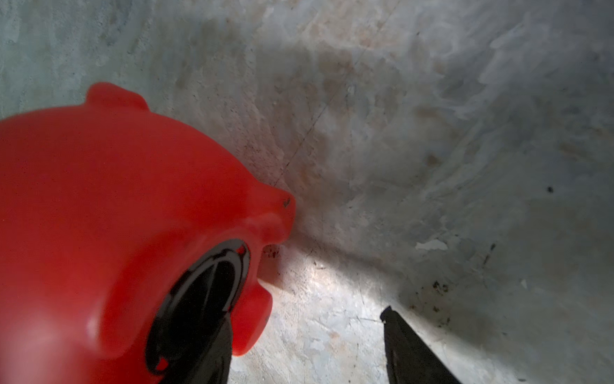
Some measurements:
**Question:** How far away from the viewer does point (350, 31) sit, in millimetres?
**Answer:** About 102 mm

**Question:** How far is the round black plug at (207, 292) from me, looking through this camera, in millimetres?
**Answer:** About 77 mm

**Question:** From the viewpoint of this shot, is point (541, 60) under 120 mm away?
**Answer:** Yes

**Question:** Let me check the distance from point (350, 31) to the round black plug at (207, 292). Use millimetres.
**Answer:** About 111 mm

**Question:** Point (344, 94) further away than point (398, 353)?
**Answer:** Yes

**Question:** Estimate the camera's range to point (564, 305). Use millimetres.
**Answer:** About 87 mm

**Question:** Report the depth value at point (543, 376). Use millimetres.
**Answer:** About 92 mm

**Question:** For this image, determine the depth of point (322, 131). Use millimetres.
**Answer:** About 112 mm

